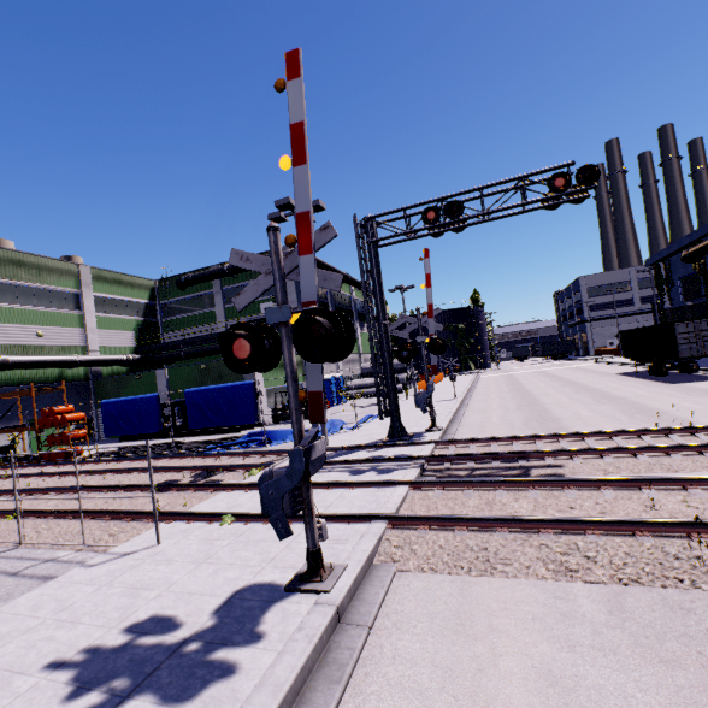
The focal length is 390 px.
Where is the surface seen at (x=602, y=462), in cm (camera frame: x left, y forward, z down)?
(-615, 952, 271)

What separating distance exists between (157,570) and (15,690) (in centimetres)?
242

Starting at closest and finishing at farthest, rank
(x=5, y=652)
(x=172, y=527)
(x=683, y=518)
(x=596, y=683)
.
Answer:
(x=596, y=683) < (x=5, y=652) < (x=683, y=518) < (x=172, y=527)

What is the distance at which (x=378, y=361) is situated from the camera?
1578 centimetres

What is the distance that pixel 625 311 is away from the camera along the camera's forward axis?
232 feet

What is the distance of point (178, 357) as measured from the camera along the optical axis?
120 feet

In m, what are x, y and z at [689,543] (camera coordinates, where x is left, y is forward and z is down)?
(-4.29, 4.91, 2.43)

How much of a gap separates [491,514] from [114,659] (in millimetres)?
6065

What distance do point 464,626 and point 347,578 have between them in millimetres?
1632

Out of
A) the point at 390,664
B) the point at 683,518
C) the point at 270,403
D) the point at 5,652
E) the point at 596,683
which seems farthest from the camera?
the point at 270,403

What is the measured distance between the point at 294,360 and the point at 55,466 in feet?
67.8

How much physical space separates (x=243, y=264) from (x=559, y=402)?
20027 mm

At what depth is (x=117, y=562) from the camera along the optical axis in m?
6.91

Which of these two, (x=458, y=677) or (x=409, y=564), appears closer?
(x=458, y=677)

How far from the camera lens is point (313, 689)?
3782 mm

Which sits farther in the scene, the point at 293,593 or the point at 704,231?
the point at 704,231

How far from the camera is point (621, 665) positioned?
369 cm

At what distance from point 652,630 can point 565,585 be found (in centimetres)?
103

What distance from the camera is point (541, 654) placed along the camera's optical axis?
395 cm

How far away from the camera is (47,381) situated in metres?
29.4

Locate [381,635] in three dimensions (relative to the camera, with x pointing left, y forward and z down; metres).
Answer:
(-0.32, 4.54, 3.35)

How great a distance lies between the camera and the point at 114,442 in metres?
28.9

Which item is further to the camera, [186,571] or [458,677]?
[186,571]
